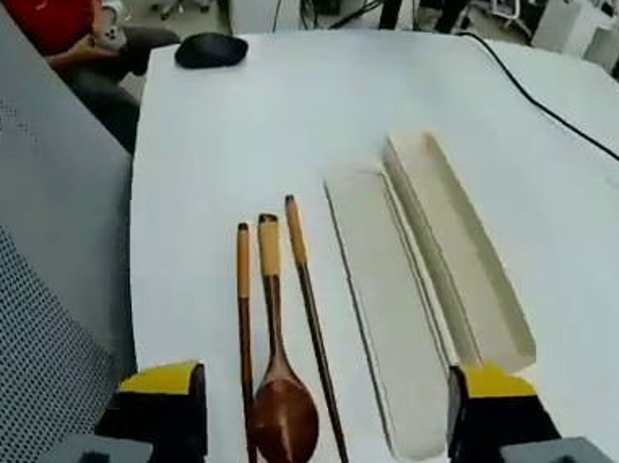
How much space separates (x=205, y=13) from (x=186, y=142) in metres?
2.46

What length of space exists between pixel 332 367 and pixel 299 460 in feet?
0.22

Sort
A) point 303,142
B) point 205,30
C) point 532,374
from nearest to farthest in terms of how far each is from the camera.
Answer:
point 532,374 < point 303,142 < point 205,30

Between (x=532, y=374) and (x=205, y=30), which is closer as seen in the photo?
(x=532, y=374)

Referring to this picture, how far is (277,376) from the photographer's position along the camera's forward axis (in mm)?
198

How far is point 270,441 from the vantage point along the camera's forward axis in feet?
0.56

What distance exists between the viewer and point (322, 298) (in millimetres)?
243

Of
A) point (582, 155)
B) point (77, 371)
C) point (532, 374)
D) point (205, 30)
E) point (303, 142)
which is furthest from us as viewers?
point (205, 30)

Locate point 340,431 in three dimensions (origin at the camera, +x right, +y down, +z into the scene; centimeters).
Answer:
(1.9, 12.7, 19.1)

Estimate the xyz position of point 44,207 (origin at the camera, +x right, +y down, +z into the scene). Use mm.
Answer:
(-187, -15, 189)

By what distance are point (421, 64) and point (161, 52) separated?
0.39m

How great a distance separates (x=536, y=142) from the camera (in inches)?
15.05

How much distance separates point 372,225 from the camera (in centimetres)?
28.0

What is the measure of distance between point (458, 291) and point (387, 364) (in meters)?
0.07

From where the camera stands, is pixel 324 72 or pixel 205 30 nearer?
pixel 324 72

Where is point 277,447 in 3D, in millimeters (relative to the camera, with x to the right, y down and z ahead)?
(-19, 123, 167)

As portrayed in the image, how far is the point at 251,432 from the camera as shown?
0.18 metres

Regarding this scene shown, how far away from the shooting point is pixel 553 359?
0.726 feet

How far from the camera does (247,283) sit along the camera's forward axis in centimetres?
24.1

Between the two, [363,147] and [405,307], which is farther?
[363,147]

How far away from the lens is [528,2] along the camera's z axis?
2096 millimetres

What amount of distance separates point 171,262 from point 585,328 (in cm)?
37.1

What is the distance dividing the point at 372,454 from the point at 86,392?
0.624 ft
